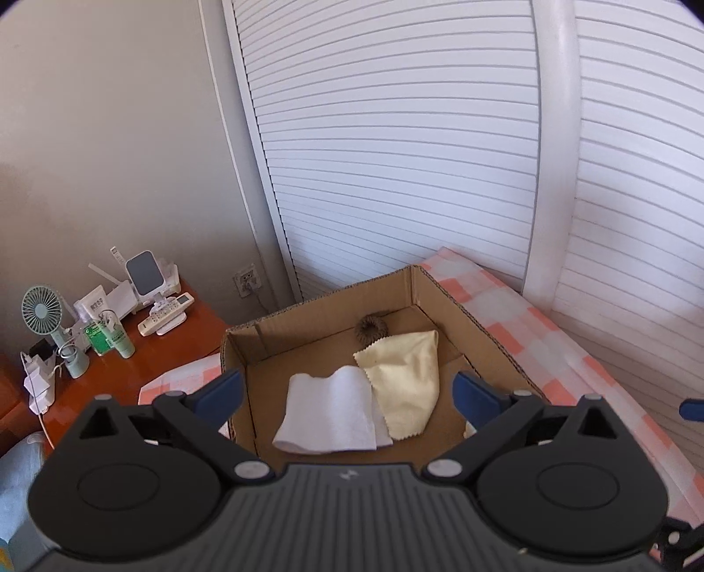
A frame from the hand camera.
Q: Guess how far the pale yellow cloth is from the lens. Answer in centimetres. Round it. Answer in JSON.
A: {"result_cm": 32}
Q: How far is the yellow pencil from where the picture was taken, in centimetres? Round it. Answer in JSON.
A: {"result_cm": null}
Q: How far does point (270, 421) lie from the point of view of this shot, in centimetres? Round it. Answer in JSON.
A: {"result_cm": 32}
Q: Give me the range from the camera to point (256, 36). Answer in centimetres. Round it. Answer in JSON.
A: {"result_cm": 57}
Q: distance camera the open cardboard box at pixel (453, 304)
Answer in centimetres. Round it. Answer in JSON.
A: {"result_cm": 34}
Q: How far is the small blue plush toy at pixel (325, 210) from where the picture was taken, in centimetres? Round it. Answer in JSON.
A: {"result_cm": null}
